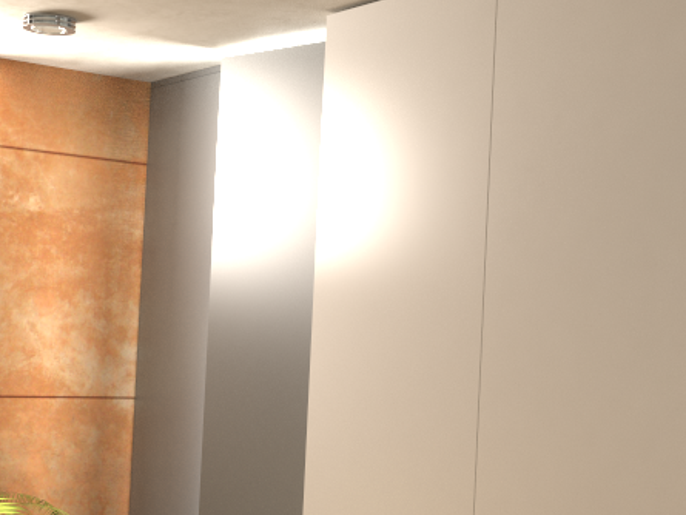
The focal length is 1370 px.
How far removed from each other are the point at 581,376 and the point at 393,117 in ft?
3.51

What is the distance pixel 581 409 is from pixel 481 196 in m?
0.67

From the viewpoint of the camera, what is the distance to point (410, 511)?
3.79 m

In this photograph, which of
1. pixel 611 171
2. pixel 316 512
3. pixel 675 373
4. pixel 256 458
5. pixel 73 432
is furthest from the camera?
pixel 73 432

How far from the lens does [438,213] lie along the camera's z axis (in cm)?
379

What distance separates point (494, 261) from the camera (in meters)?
3.59

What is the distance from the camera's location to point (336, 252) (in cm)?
417

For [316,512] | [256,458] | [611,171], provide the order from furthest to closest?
[256,458] > [316,512] > [611,171]

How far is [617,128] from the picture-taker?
3265 millimetres

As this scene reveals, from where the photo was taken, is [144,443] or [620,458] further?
[144,443]

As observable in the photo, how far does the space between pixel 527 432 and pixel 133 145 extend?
2.77 meters

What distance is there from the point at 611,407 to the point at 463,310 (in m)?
0.60

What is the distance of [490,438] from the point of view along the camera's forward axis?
11.6 feet

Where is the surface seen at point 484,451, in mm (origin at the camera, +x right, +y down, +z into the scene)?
(372, 507, 3562)

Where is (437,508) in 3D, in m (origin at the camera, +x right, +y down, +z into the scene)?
(0.26, 0.68, 3.70)

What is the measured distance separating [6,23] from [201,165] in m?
0.96

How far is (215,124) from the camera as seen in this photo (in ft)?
17.3

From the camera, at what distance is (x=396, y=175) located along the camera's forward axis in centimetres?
396

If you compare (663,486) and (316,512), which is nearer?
(663,486)

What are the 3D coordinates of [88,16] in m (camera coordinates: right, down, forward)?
(-0.84, -0.80, 4.56)

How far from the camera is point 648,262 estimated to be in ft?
10.3

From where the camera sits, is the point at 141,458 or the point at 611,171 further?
the point at 141,458

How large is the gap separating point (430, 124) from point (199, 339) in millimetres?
1761
